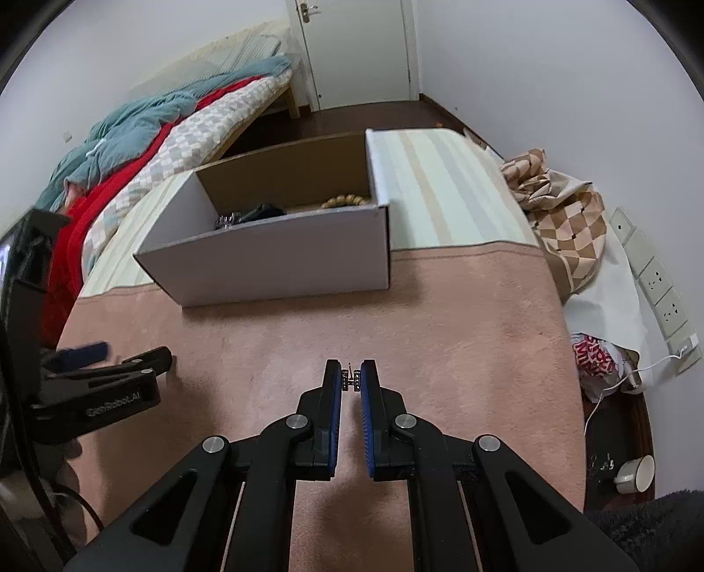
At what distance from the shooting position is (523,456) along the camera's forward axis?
112 mm

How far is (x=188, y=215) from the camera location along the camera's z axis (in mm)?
217

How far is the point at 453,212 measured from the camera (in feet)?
0.76

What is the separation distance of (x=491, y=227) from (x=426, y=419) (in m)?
0.17

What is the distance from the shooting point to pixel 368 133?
0.20 metres

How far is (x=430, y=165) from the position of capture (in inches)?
11.21

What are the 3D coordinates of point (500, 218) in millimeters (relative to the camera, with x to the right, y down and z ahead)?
(142, -77, 222)

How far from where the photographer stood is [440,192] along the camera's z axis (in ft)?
0.83

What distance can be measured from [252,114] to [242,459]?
1.29 m

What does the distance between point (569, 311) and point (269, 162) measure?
65.1cm

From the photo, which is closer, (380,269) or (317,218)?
(317,218)

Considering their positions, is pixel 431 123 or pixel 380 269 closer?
pixel 380 269

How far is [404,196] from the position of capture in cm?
25.5

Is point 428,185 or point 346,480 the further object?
point 428,185

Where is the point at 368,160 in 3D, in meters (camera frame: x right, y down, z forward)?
(0.016, -0.125, 0.222)

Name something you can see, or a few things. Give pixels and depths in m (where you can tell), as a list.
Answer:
- checked cloth [568,211]: 0.497 m
- cup [636,473]
- small silver earring [351,382]
- bag [594,357]

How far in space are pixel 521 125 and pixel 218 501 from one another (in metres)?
1.26

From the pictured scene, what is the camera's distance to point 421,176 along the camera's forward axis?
0.896 ft
